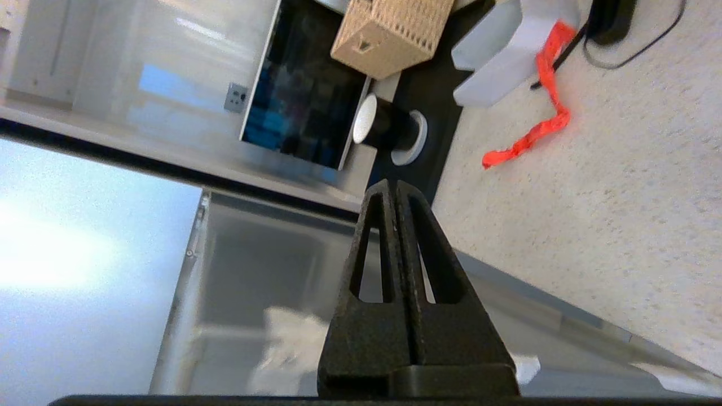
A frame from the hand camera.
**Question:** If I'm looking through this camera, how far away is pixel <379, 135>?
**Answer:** ~70.5 cm.

